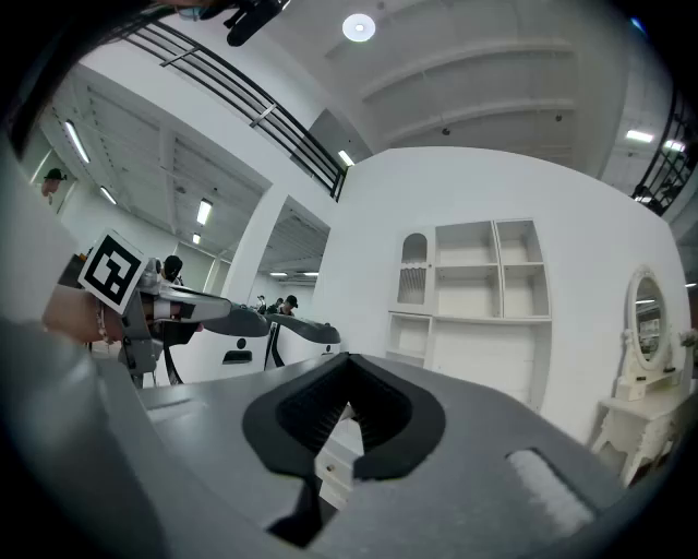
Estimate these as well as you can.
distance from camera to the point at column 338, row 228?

84.0 in.

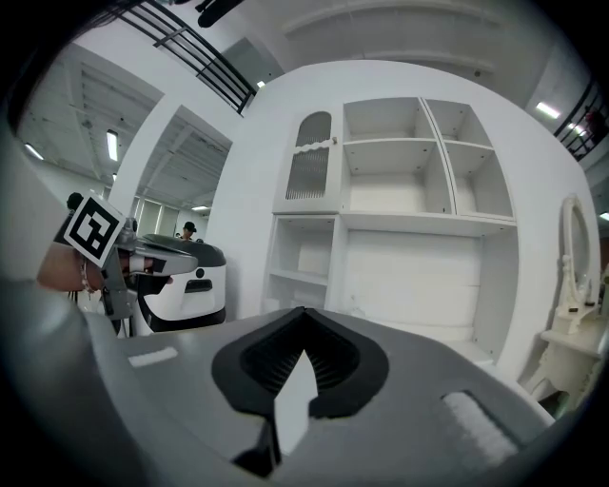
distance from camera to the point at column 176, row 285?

21.0 in.

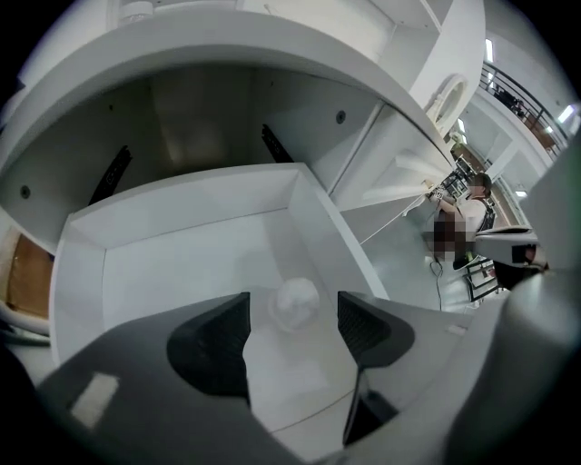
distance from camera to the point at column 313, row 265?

7.0 in.

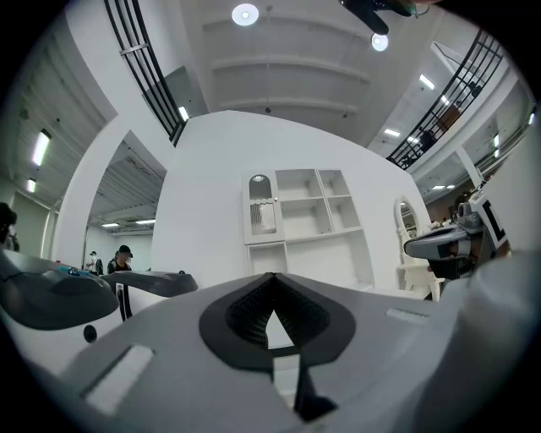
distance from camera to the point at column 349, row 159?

60.6 in.

